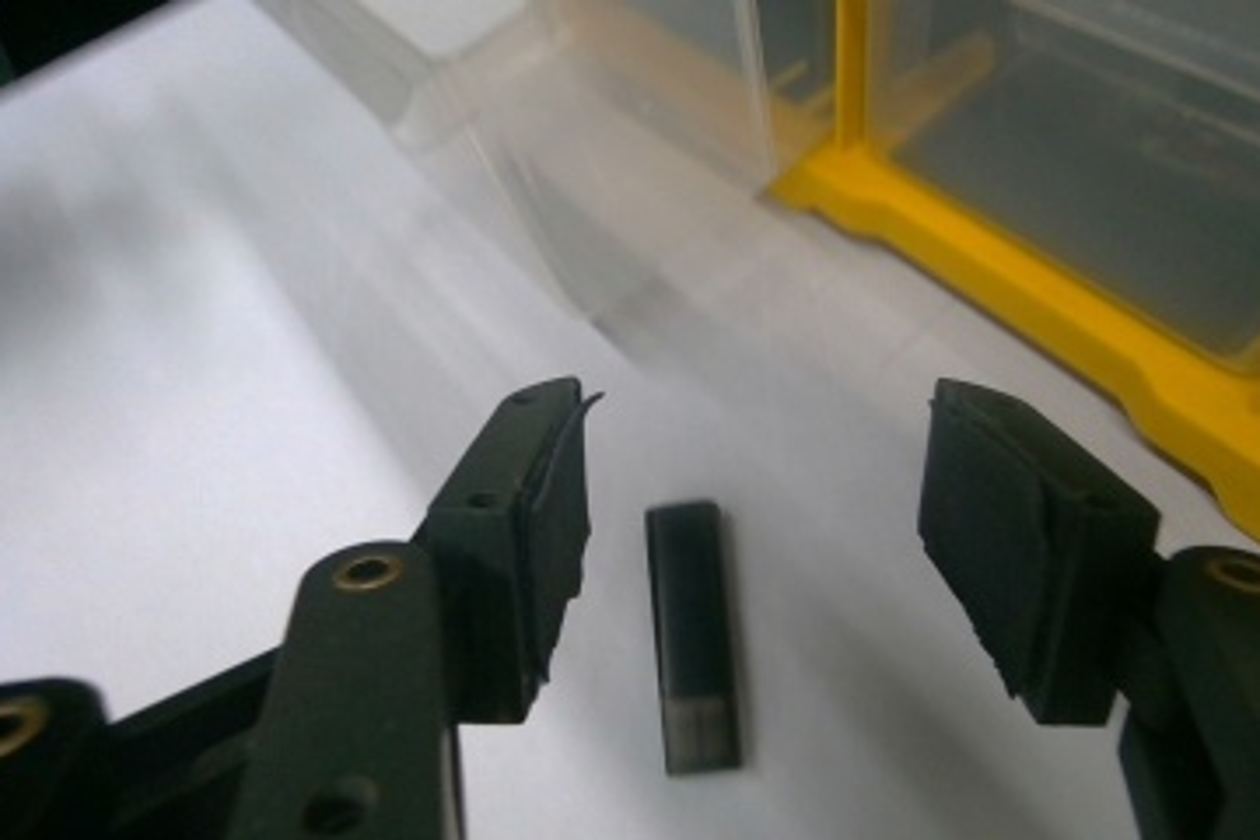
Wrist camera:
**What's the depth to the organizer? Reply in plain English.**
The estimated depth of the organizer from the camera is 14.8 cm.

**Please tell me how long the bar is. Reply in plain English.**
End to end, the bar spans about 5.9 cm.

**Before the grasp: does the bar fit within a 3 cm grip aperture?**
yes

